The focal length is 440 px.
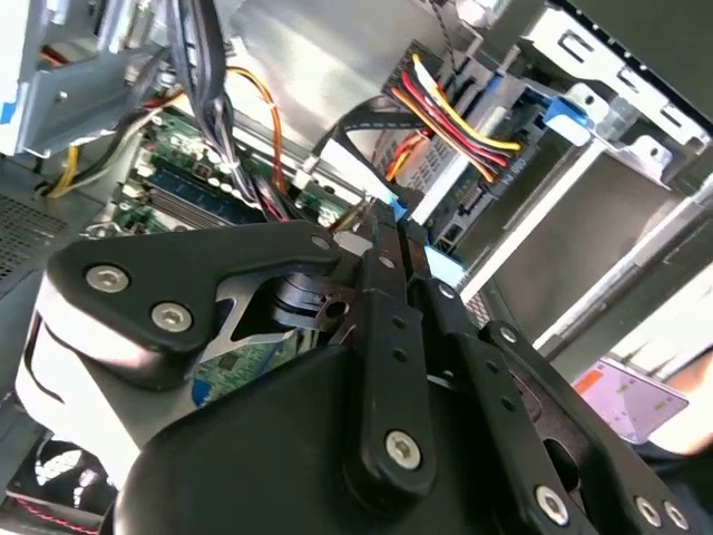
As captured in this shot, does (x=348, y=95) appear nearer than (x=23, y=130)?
No

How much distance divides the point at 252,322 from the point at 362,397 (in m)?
0.05

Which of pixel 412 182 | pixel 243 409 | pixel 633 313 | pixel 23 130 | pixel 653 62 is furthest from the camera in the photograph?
pixel 412 182

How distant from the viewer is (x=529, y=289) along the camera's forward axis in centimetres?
26.2

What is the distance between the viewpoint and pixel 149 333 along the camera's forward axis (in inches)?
2.59

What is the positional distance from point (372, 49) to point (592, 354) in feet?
0.74

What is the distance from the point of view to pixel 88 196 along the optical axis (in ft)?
1.08

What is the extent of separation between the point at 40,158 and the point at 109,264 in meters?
0.31

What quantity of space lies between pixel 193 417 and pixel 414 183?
17.6 cm

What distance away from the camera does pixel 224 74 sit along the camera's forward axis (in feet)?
0.62

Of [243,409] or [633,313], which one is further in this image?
[633,313]

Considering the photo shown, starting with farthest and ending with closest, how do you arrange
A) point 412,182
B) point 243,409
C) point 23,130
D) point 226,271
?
point 412,182 → point 23,130 → point 226,271 → point 243,409

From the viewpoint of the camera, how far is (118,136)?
297 millimetres

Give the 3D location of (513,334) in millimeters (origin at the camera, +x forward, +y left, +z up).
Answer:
(117, -42, -18)

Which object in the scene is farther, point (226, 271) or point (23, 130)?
point (23, 130)

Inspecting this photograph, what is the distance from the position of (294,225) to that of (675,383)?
512mm

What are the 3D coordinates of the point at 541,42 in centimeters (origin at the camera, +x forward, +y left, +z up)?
(13.8, -5.9, 7.0)

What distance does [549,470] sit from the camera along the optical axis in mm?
71

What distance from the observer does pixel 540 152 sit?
0.567ft

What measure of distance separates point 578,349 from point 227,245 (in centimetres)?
17.0

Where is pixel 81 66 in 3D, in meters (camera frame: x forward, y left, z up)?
(0.175, 0.109, 0.080)

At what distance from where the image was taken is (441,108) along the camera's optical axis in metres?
0.17

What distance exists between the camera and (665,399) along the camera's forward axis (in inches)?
18.19
